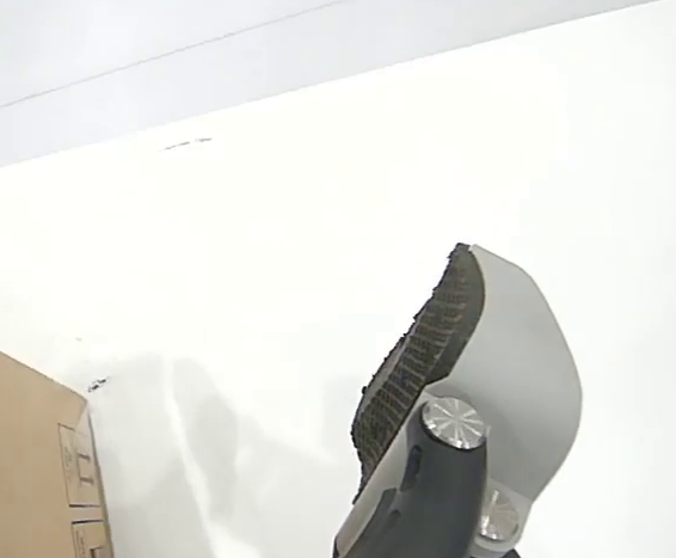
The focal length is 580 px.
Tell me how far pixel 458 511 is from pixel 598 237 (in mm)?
260

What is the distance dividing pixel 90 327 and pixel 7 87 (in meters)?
1.08

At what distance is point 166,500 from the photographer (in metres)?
0.25

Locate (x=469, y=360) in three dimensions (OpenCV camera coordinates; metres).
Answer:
(0.018, 0.012, 0.093)

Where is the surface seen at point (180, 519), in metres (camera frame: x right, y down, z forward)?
(-0.070, 0.108, 0.251)

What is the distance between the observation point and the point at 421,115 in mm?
329

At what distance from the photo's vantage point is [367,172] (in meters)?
0.32

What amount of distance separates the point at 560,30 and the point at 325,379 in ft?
0.79

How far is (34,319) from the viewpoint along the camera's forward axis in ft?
0.90

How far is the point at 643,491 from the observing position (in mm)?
272

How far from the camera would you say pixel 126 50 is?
1.11m

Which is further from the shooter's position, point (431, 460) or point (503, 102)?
point (503, 102)

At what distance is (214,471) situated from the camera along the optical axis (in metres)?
0.26

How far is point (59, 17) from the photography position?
1139 millimetres

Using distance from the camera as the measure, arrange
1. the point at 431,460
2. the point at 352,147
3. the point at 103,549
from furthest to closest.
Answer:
the point at 352,147
the point at 103,549
the point at 431,460

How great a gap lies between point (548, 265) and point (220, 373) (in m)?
0.17

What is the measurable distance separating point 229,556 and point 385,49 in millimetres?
1055

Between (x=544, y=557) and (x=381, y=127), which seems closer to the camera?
(x=544, y=557)

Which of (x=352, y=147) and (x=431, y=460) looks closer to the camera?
(x=431, y=460)

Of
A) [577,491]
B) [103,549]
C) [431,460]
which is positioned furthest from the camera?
[577,491]

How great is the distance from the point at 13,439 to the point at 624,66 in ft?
1.17

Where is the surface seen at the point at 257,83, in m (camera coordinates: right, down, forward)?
(-0.161, -0.385, 1.096)

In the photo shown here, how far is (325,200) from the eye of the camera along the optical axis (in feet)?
1.01
